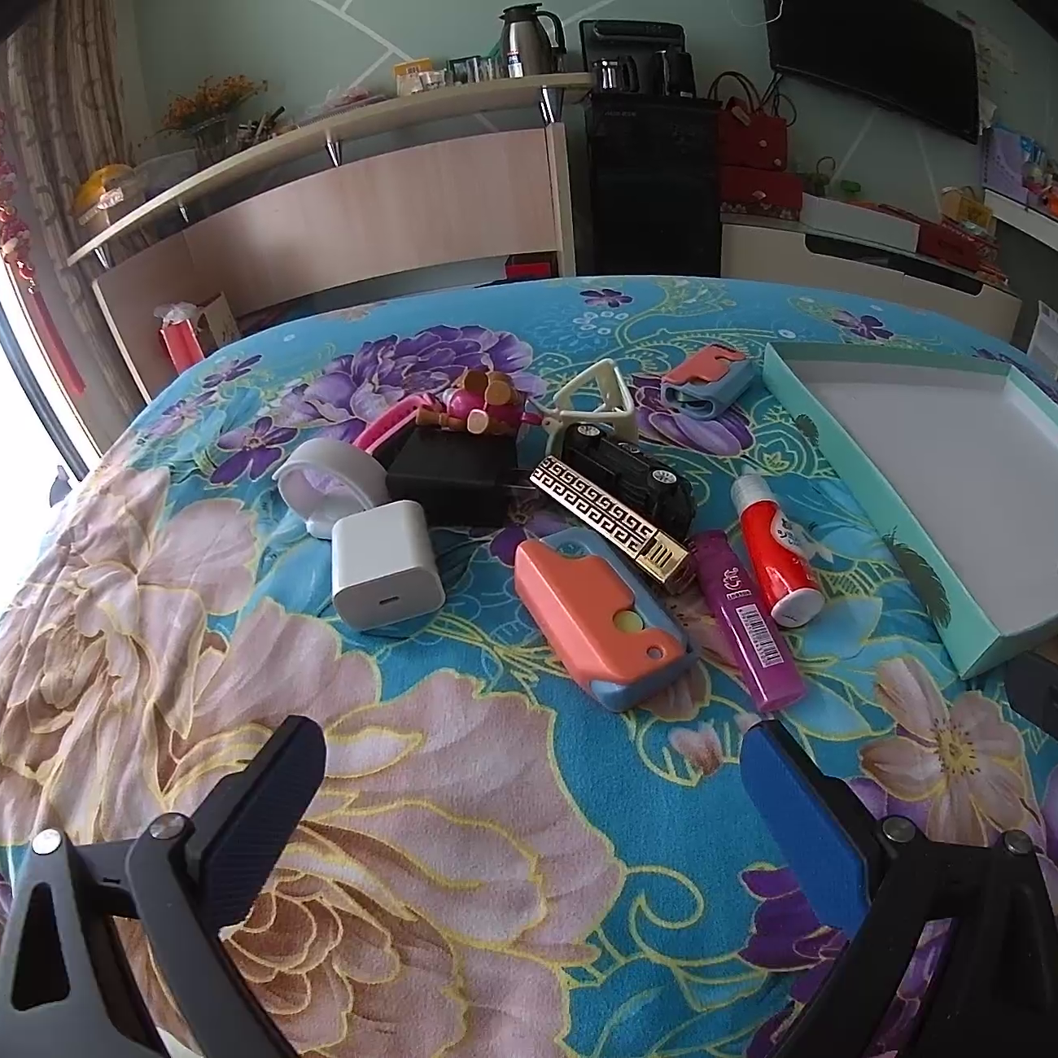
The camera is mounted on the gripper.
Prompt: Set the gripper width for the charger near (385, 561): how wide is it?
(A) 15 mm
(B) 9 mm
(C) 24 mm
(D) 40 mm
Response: (D)

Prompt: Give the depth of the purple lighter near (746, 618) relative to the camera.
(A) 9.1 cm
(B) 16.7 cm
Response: (B)

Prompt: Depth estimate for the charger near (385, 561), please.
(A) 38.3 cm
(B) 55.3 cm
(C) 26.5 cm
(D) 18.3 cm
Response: (D)

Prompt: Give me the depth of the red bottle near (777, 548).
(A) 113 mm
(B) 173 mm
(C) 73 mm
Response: (B)

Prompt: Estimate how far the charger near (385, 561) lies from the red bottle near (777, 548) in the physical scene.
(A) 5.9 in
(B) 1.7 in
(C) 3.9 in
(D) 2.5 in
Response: (A)

